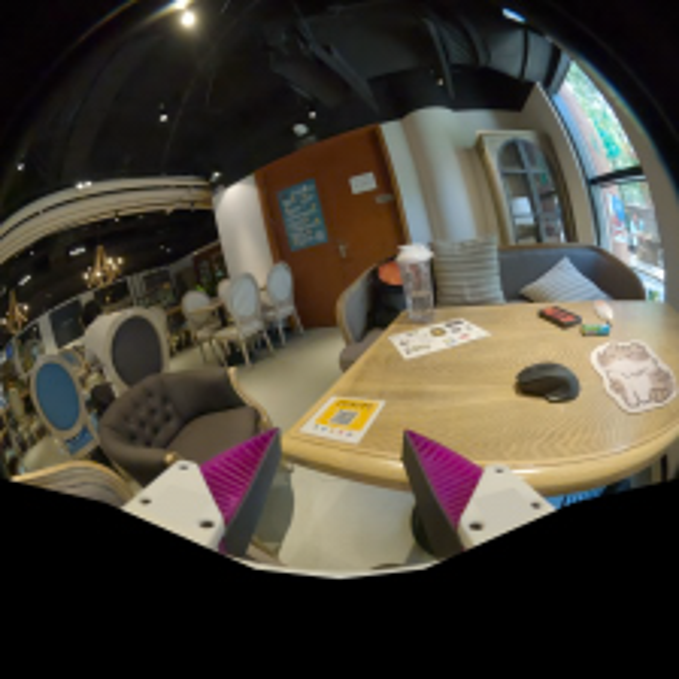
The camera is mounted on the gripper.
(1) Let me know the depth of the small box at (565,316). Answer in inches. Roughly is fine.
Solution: roughly 19 in
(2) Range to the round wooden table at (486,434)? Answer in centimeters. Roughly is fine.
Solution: roughly 28 cm
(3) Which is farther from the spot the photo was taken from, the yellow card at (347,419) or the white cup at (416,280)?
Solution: the white cup
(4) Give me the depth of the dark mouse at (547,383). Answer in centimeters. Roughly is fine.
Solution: roughly 29 cm
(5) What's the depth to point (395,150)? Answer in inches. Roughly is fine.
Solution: roughly 92 in
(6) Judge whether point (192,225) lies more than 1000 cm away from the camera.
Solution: no
